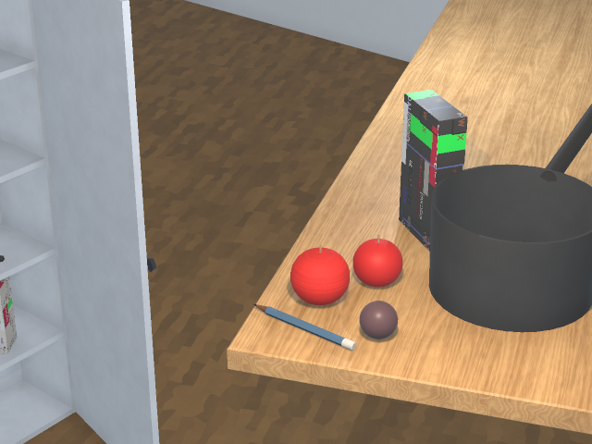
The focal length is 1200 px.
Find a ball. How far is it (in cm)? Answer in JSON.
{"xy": [378, 320], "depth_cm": 131.0}
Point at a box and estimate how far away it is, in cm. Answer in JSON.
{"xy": [427, 156], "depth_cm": 146.8}
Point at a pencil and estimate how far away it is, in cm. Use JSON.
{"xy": [308, 326], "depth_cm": 134.3}
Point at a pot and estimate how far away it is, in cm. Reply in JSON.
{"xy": [508, 268], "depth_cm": 131.1}
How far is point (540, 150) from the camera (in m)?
1.780
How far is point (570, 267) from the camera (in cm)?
132.0
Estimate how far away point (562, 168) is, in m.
1.465
